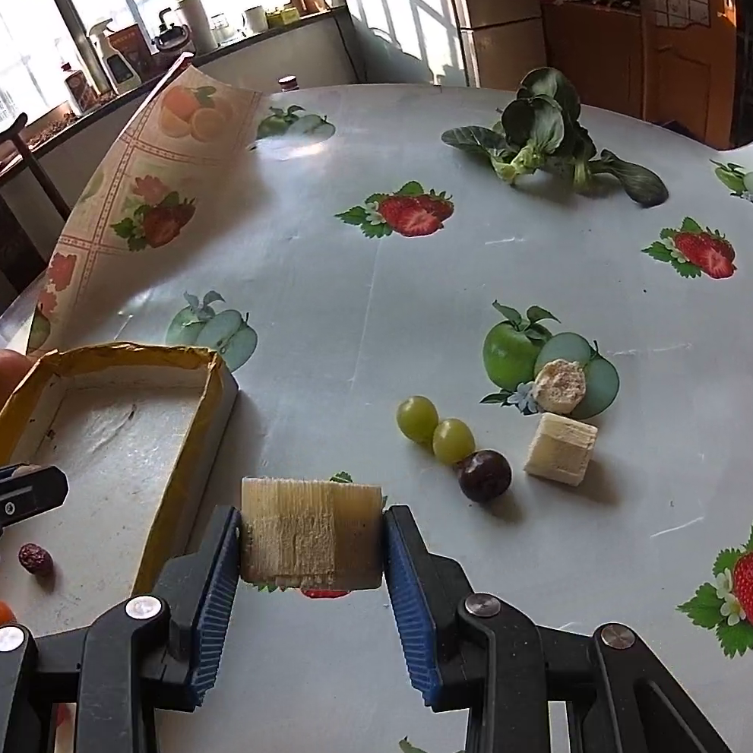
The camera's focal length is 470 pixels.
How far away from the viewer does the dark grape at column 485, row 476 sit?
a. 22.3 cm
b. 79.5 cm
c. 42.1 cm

a

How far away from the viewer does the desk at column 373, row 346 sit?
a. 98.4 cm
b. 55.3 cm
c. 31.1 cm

c

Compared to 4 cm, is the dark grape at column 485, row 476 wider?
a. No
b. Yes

a

